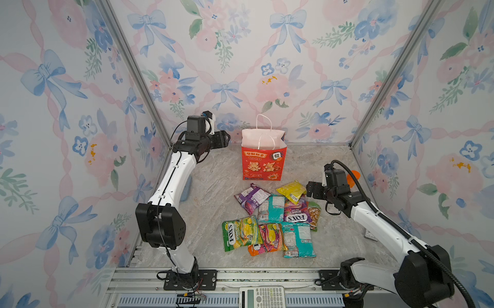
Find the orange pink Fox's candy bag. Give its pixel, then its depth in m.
(271, 234), 0.840 m
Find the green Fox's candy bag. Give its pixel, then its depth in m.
(238, 233), 0.843 m
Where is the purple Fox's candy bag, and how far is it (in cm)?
(300, 212), 90.0 cm
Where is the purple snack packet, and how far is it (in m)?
(249, 199), 0.945 m
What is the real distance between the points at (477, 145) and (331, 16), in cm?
66.4
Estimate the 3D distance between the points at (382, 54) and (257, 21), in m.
0.568
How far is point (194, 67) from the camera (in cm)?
90.4
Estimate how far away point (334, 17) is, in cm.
76.1
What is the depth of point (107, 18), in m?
0.719
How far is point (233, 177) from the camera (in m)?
1.071
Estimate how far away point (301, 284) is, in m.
0.750
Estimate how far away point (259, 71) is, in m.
0.923
